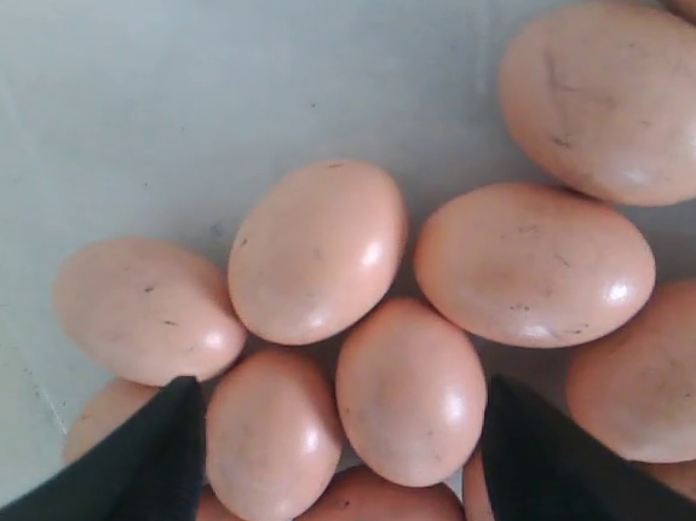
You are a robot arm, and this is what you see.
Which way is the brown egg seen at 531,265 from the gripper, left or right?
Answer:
Right.
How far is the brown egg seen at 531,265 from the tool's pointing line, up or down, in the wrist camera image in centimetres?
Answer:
Up 2.2 cm.
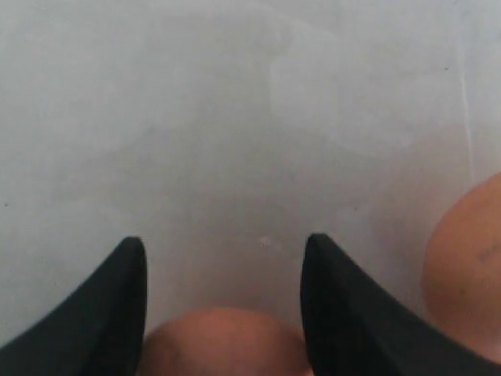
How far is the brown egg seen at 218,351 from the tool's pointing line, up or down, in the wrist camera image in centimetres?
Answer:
Down 0.3 cm.
